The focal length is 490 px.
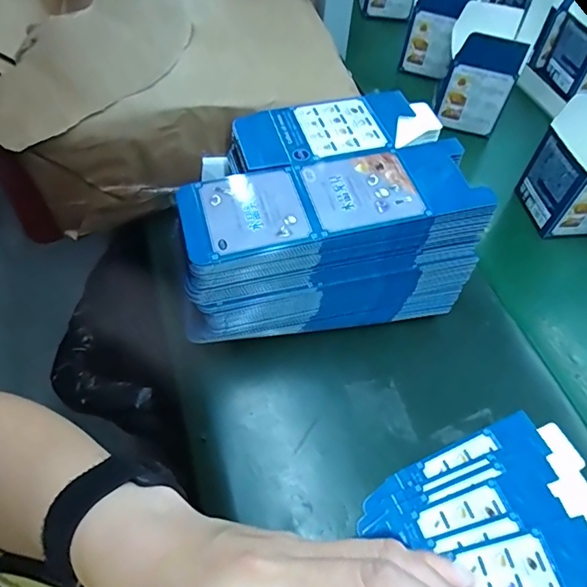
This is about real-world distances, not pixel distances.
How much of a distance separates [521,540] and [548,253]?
35.5 cm

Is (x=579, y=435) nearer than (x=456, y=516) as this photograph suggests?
No

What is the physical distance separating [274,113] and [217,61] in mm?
128

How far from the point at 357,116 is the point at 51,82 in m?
0.287

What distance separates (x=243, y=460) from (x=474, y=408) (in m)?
0.199

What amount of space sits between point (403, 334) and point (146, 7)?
0.429 metres

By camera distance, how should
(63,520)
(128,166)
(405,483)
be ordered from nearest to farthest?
(63,520), (405,483), (128,166)

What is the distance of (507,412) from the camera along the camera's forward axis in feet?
1.338

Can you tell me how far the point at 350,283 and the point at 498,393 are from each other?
0.541 feet

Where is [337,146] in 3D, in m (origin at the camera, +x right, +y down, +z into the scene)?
(0.037, -0.123, 0.408)

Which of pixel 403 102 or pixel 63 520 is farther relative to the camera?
pixel 403 102

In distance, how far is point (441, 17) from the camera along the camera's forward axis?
0.625m

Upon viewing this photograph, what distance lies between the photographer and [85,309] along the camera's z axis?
2.233 ft

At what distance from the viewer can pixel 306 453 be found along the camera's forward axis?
0.383 meters

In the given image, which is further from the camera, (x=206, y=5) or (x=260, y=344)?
(x=206, y=5)

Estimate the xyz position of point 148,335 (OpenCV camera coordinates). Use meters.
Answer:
(-0.187, 0.054, 0.633)

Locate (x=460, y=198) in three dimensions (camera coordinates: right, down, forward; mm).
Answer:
(129, -73, 371)

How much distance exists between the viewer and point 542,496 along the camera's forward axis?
358mm

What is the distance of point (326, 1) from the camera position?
609 mm

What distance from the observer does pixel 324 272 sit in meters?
0.380

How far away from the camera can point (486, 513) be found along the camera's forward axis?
1.153 feet

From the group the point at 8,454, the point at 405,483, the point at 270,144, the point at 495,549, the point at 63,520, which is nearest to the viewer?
the point at 63,520

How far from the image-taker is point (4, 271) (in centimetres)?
133.6
